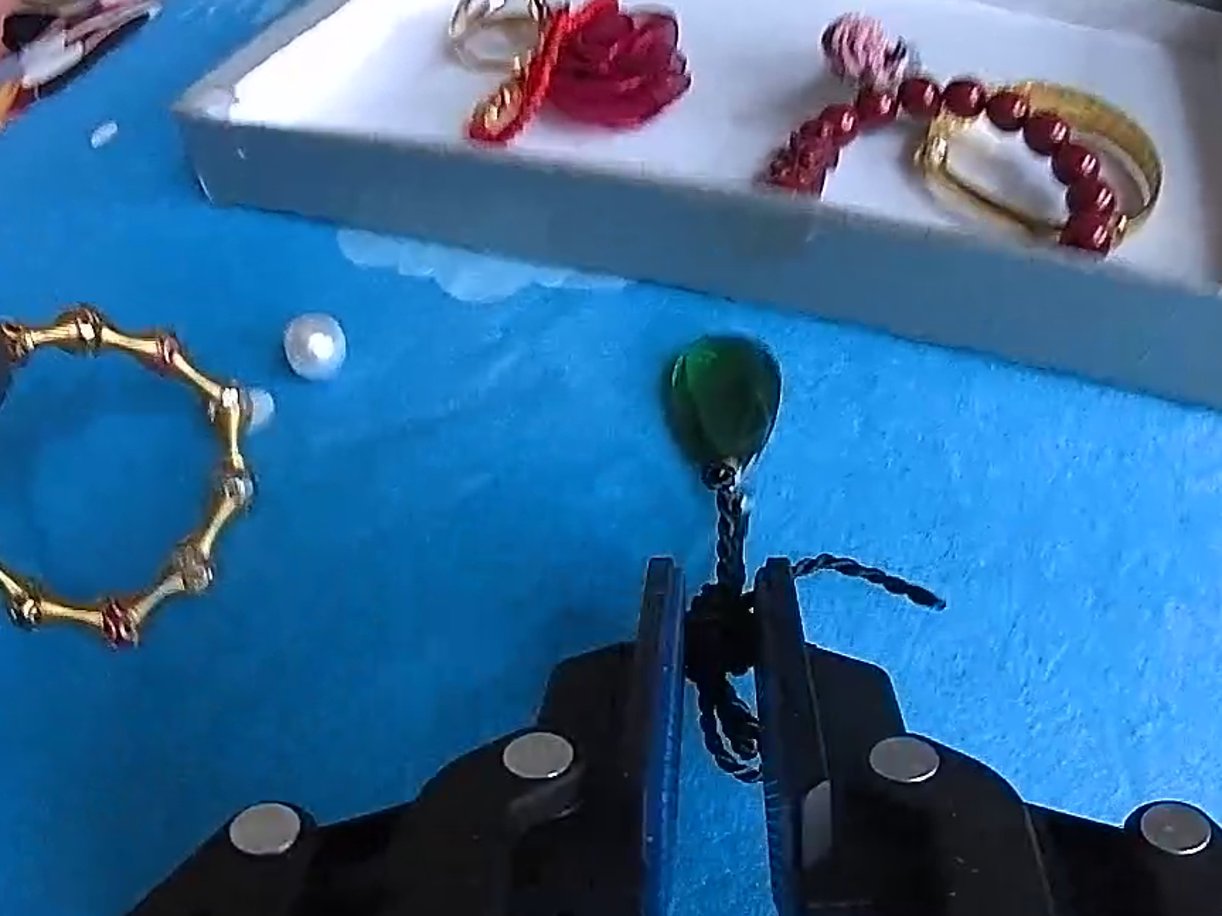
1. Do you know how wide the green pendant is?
0.022 meters.
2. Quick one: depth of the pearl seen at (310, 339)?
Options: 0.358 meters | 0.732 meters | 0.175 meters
0.175 meters
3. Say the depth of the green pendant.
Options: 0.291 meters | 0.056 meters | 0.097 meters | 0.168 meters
0.168 meters
